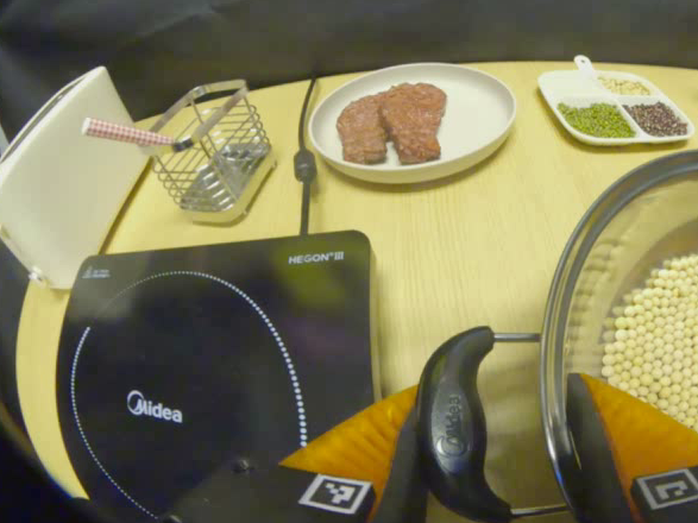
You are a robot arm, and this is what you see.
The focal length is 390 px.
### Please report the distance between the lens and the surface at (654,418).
I'd say 8.3 cm.

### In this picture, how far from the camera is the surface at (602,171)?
About 24.2 cm.

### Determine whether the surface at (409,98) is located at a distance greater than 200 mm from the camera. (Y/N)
Y.

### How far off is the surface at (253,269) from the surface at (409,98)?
About 24.6 cm.

